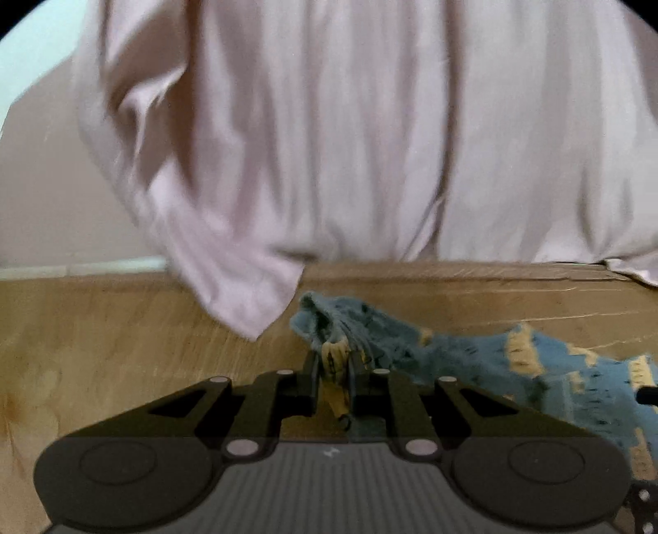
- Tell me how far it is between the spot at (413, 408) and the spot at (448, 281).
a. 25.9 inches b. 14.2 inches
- b
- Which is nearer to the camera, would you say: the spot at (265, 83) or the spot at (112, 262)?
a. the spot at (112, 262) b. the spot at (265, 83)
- b
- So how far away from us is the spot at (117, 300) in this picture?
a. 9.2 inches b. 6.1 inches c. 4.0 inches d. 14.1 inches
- d
